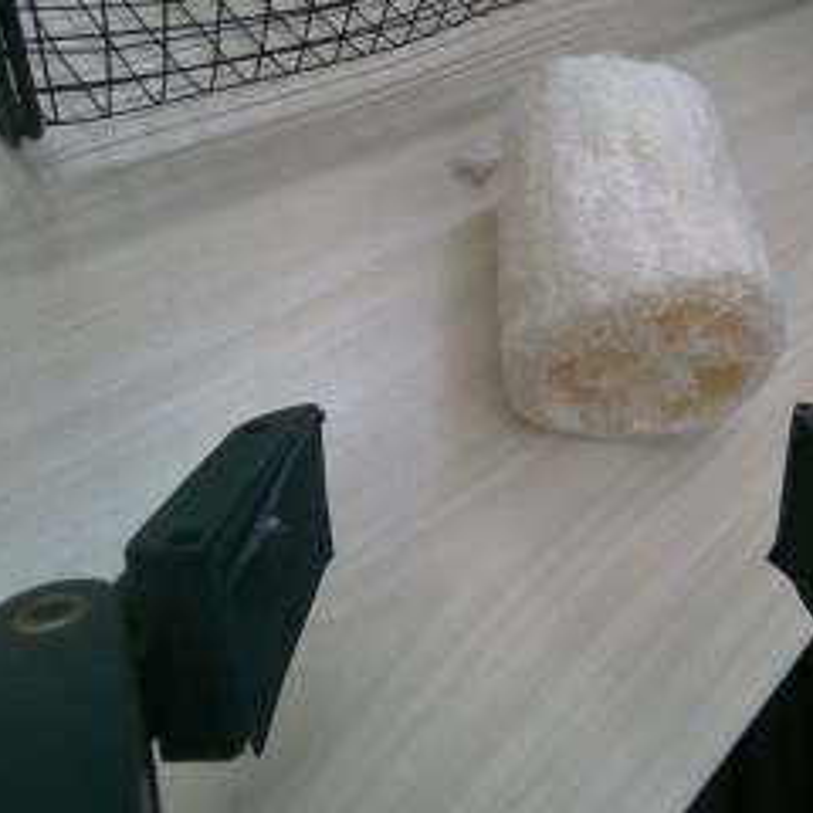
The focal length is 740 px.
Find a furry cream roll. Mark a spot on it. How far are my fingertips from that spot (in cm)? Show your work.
Where the fingertips would meet: at (547, 455), depth ~ 11.4 cm
Furry cream roll: at (641, 303), depth ~ 14.3 cm
Forward = object depth - fingertip depth = 14.3 - 11.4 = 2.9 cm
Right of the fingertips ~ 2.1 cm
Down from the fingertips ~ -2.8 cm
Straight-line distance = sqrt(forward**2 + right**2 + down**2) = sqrt(2.9**2 + 2.1**2 + (-2.8)**2) = 4.5 cm
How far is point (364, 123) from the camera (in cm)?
21.5
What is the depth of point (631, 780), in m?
0.159
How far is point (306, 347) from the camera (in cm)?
17.8
